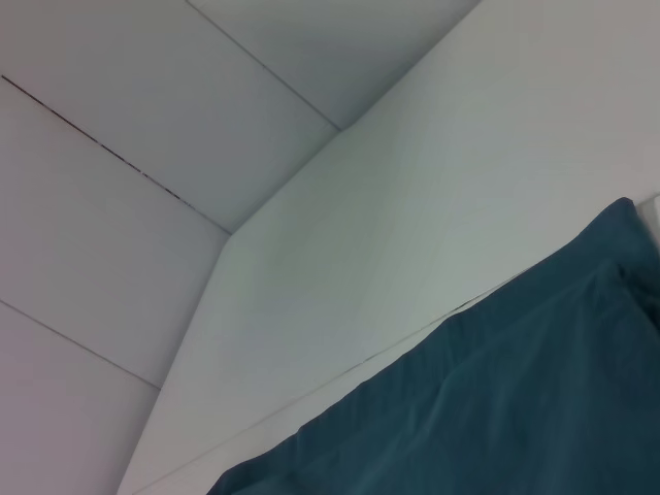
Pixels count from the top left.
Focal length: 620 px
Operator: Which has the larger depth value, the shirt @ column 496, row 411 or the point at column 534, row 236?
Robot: the point at column 534, row 236
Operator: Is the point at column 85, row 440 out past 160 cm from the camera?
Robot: no
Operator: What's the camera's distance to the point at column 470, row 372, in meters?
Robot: ~0.438 m
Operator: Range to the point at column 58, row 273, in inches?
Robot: ~42.2 in
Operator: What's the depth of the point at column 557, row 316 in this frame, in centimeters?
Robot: ~39.8 cm
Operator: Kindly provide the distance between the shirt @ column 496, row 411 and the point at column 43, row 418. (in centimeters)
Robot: ~79.0 cm
